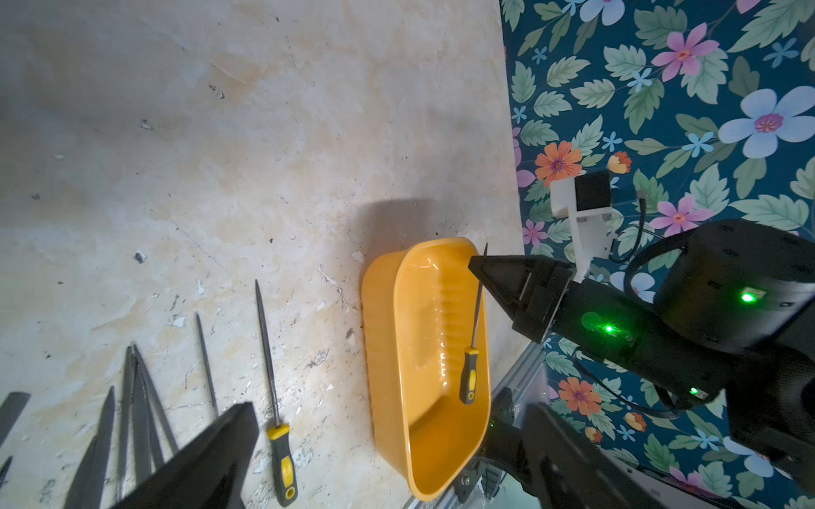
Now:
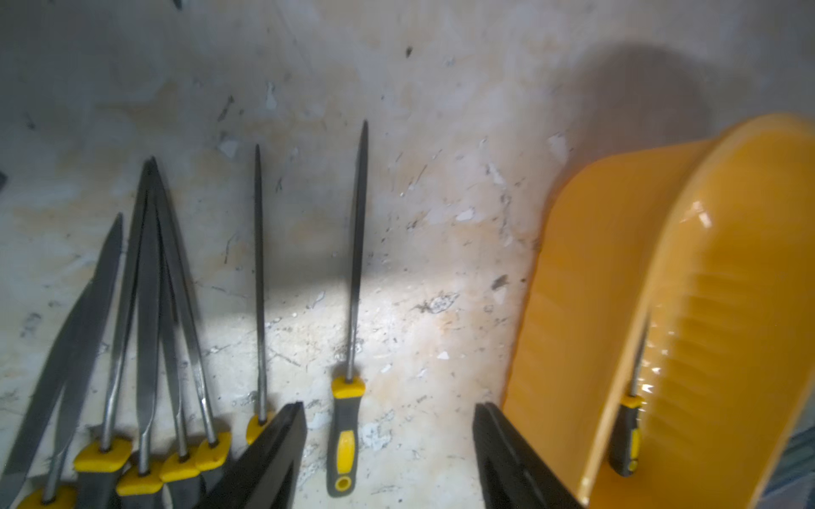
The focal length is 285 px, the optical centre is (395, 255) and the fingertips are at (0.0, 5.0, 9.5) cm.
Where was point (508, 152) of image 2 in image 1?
[334, 267]
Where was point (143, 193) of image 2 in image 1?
[128, 368]
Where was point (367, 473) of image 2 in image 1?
[302, 485]
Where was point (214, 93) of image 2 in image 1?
[166, 297]
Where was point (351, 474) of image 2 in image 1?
[294, 485]
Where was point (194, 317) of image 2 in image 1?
[170, 431]
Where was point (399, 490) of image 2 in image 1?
[326, 487]
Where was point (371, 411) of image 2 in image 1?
[296, 441]
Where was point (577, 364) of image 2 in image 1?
[388, 361]
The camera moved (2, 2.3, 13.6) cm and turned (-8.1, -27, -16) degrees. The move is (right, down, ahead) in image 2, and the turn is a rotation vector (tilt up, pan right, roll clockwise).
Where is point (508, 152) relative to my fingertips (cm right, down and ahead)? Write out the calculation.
Same point in image 1: (334, 267)
Lens distortion: small, but non-square pixels can throw off triangulation
Depth ≈ 15.0 cm
Right of the camera ≈ 6.0 cm
Down from the camera ≈ -5.1 cm
Offset = (right, down, depth) - fingertips = (6.0, -5.1, 15.0) - (0.0, 5.0, 9.5) = (6.0, -10.1, 5.5) cm
Between the fingers? no
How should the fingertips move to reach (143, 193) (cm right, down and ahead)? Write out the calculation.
Same point in image 1: (128, 368)
Lens distortion: small
With the camera's turn undone = (128, 368) rotated by (8.1, 27, 16) degrees = (306, 261)
Parallax in x = 306 - 143 = 163 px
Pixels from centre = 306 - 395 = -89 px
Depth = (focal length · move right - pixels from centre · move ahead) / parallax = (285 · 2 - (-89) · 13.6) / 163 = (570 - (-1210.4)) / 163 = 1780.4 / 163 = 10.9 cm
Right of the camera ≈ -9.7 cm
Down from the camera ≈ -2.2 cm
Offset = (right, down, depth) - fingertips = (-9.7, -2.2, 10.9) - (0.0, 5.0, 9.5) = (-9.7, -7.2, 1.4) cm
Between the fingers? no
